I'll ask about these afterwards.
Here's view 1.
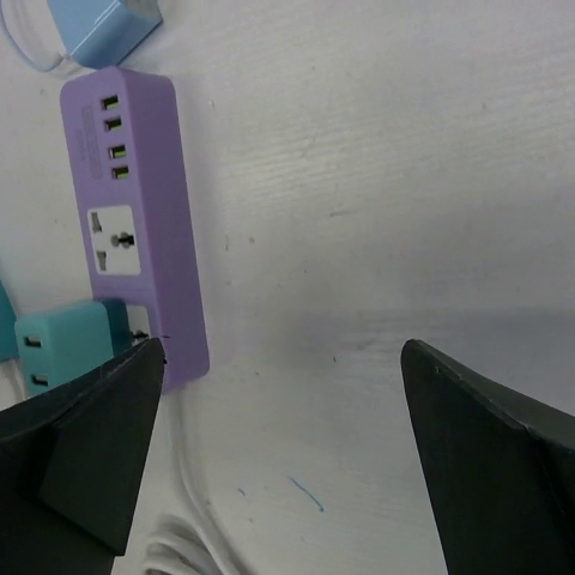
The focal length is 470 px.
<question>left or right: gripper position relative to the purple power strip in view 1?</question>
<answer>right</answer>
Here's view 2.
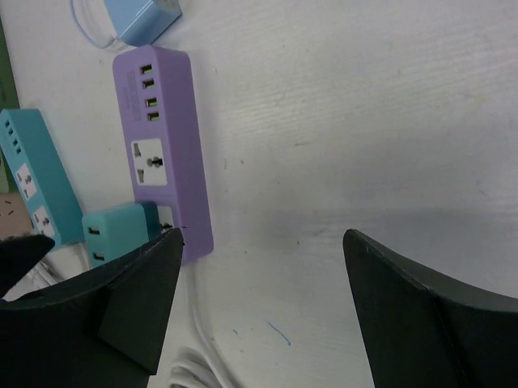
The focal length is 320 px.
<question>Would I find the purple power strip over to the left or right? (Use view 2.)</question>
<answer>left</answer>
